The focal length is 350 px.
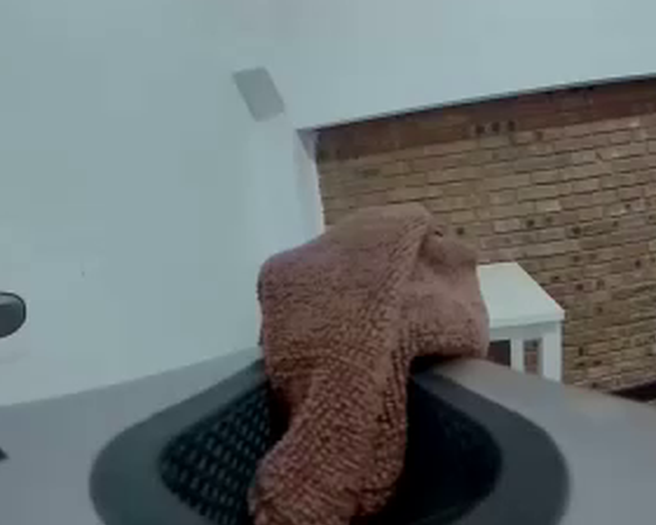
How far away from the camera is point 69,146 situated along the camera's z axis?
0.66 m

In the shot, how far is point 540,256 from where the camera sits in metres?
1.39

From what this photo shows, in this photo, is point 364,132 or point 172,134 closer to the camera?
point 172,134

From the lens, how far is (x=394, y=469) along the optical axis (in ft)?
0.29

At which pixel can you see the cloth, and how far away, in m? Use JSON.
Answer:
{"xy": [345, 373], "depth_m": 0.087}

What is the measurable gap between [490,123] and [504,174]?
231 mm

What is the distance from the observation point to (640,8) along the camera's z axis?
0.92 meters

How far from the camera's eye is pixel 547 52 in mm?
1095

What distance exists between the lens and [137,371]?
844 mm

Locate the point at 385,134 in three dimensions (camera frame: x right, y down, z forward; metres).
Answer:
(0.260, -0.565, 1.496)

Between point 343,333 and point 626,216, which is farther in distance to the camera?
point 626,216

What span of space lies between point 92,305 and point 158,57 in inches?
28.90

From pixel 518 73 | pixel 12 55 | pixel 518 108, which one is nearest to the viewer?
pixel 12 55

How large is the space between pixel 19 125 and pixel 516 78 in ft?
5.14

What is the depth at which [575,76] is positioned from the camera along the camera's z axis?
1085mm

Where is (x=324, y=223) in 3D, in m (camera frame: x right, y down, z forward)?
(-0.017, -0.180, 1.659)

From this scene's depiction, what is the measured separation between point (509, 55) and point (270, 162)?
1096 mm

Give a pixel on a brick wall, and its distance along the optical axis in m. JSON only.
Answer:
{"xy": [636, 198], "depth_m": 1.221}

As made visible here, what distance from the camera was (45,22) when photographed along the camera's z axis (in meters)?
0.54
